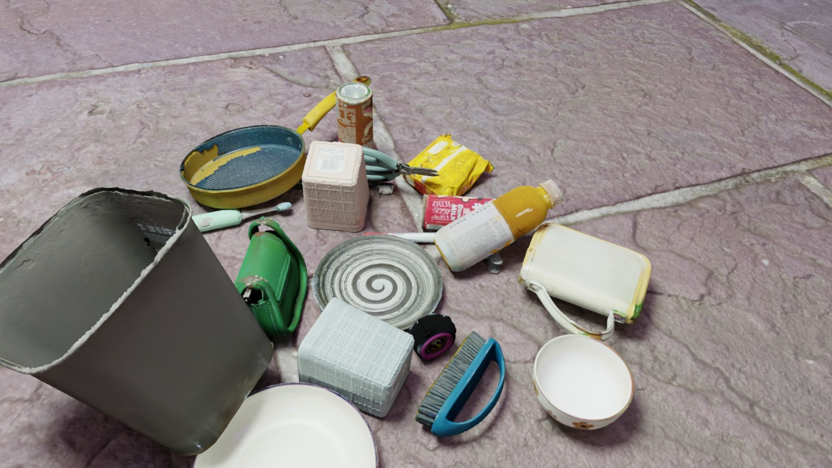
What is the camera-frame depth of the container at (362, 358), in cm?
70.1
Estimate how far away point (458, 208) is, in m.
0.88
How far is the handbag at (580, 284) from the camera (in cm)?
80.0
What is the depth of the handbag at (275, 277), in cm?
75.8
